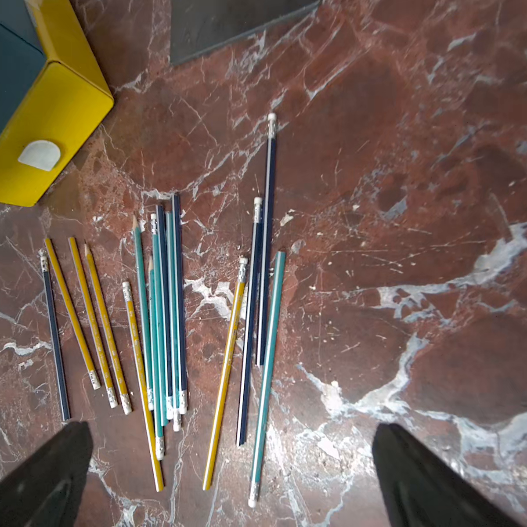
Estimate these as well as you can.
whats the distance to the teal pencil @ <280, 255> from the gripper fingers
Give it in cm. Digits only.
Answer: 15.2
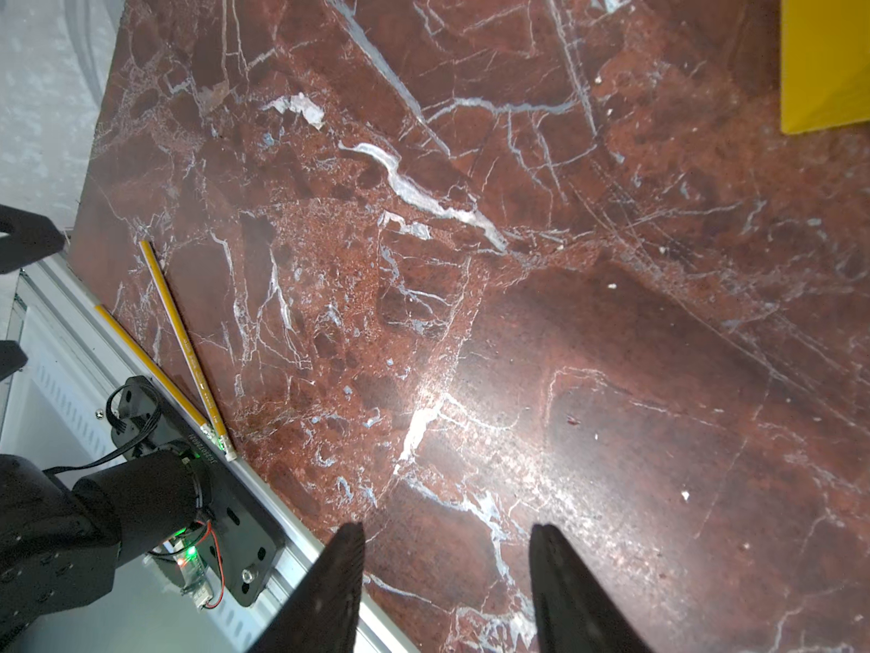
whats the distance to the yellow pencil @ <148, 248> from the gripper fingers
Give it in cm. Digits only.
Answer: 34.8
